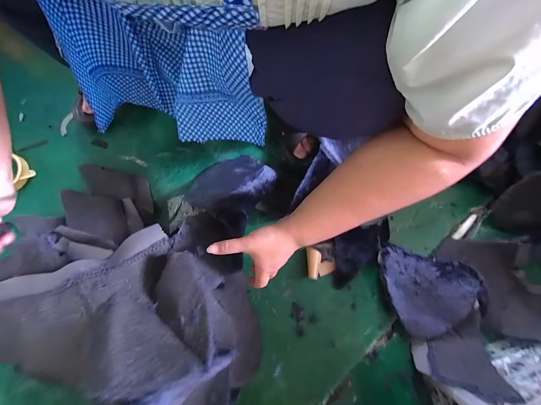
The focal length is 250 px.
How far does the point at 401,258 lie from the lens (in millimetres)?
520

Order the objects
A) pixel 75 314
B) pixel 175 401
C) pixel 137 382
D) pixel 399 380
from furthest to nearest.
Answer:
pixel 399 380
pixel 75 314
pixel 175 401
pixel 137 382

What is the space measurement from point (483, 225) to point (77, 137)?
38.11 inches

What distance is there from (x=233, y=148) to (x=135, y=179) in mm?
226

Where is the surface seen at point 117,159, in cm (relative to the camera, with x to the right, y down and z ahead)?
(-34.4, -9.7, 57.0)

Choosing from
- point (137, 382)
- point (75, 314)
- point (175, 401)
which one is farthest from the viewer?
point (75, 314)

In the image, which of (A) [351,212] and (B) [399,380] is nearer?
(A) [351,212]

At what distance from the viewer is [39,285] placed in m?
0.335

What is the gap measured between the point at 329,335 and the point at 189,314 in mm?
325

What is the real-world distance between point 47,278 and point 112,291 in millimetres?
97

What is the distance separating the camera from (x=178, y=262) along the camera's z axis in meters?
0.334

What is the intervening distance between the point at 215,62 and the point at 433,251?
56.7 cm

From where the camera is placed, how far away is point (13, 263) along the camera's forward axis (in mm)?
375

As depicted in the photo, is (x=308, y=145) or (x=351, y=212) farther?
(x=308, y=145)

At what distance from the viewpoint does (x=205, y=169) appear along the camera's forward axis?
578 millimetres

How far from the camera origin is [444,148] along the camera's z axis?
24.1 cm

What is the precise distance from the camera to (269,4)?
6.44 inches

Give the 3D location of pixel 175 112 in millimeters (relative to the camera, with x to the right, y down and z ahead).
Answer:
(-152, -144, 404)

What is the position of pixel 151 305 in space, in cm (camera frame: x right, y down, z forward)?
(-15.5, 13.4, 33.0)

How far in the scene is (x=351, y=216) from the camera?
289 mm

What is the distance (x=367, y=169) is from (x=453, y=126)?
94 millimetres

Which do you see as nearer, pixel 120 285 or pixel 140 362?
pixel 140 362

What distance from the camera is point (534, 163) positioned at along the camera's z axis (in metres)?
0.506
